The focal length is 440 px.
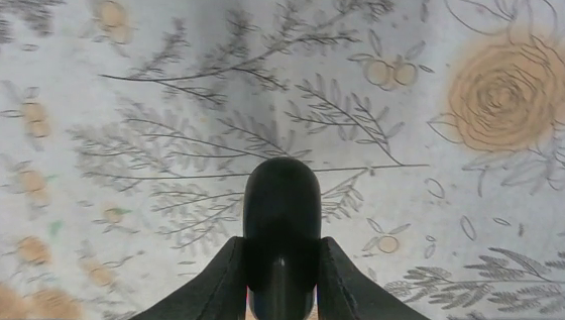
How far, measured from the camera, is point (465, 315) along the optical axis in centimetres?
20.4

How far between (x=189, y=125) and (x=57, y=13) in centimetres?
6.7

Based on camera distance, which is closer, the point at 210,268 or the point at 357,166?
the point at 210,268

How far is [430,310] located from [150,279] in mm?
143

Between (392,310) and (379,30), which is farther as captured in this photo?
(379,30)

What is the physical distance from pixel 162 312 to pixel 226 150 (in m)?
0.11

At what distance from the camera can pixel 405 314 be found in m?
0.08

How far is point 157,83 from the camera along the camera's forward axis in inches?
7.16

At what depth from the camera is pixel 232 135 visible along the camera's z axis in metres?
0.19

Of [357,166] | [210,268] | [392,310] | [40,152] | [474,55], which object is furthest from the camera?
[40,152]

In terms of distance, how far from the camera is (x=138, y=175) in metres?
0.20

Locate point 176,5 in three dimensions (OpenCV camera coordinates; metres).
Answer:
(-0.040, -0.058, 0.169)

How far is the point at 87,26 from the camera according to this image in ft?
0.58

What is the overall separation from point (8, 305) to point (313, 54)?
229 millimetres

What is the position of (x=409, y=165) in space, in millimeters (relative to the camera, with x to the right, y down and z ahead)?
(52, 2, 179)

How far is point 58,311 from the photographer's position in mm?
246

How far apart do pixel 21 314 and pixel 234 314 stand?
0.22m

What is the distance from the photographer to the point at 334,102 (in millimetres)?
174

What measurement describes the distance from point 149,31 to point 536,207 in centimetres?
17.1

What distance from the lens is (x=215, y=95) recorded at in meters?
0.18

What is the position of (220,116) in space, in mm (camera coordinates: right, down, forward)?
(-26, -18, 184)

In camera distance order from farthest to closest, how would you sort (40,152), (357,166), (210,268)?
(40,152), (357,166), (210,268)

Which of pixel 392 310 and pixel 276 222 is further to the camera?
pixel 276 222
